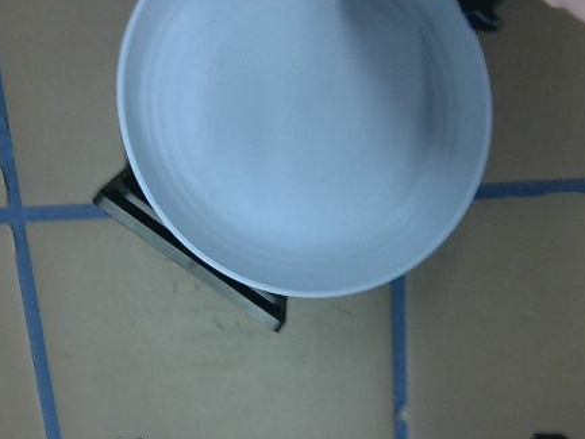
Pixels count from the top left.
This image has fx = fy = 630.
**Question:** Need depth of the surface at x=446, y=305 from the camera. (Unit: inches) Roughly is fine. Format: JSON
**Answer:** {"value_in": 17}

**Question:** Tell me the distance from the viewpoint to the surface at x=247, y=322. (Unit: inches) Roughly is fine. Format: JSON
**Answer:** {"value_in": 17}

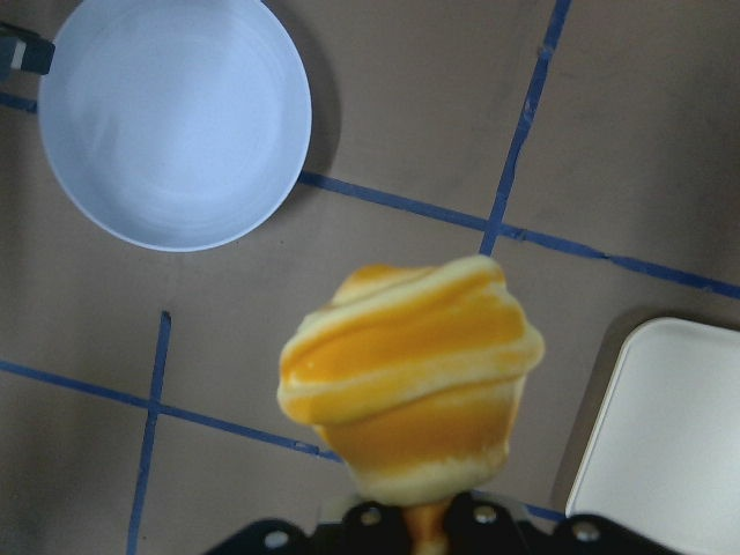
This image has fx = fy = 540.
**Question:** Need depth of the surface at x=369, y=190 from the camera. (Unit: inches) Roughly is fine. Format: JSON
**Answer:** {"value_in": 17}

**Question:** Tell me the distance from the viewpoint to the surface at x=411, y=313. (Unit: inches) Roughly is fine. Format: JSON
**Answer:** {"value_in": 4}

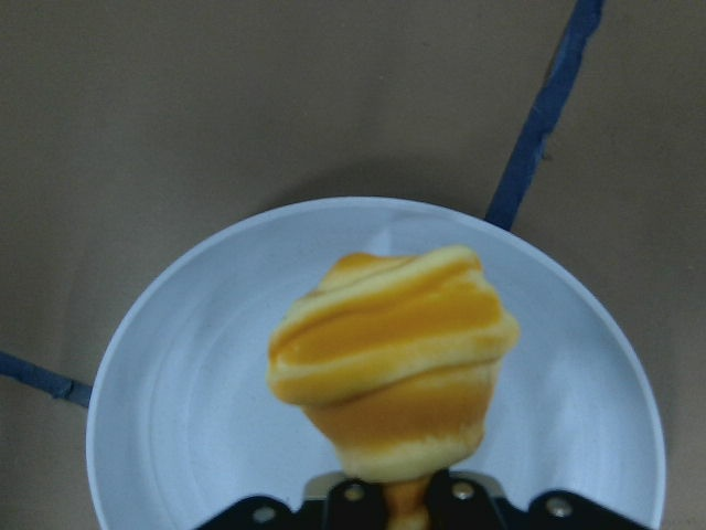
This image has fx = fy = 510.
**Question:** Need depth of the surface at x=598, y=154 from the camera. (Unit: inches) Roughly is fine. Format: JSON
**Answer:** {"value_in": 7}

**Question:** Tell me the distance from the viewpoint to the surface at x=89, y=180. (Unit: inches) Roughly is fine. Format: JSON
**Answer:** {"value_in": 8}

